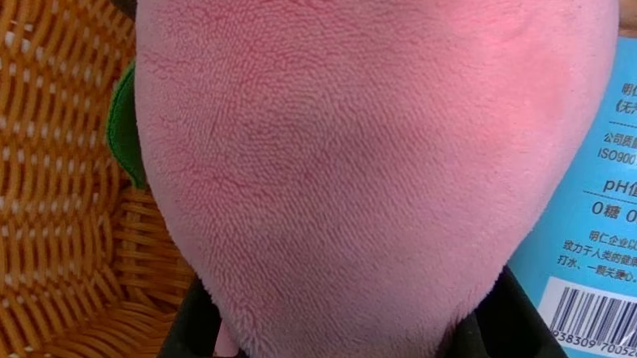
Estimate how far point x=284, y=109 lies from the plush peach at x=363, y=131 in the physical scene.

1.1 centimeters

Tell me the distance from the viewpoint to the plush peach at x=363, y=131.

6.8 centimeters

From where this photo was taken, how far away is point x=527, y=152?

7.3 centimeters

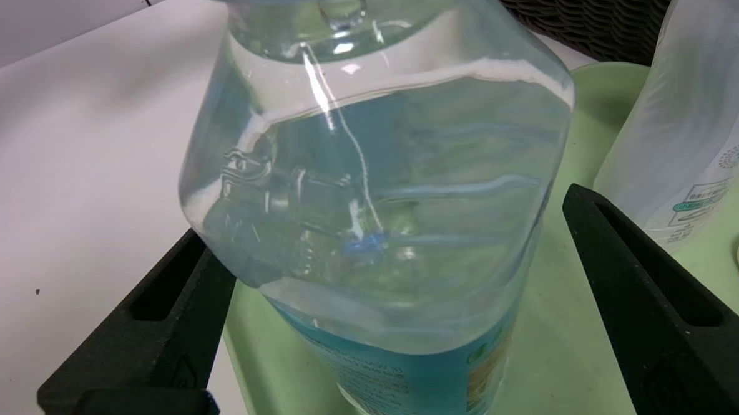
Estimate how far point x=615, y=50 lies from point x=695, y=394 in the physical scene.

23.3 centimeters

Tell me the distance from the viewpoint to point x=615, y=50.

23.8 centimeters

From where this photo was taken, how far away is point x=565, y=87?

23.3 centimeters

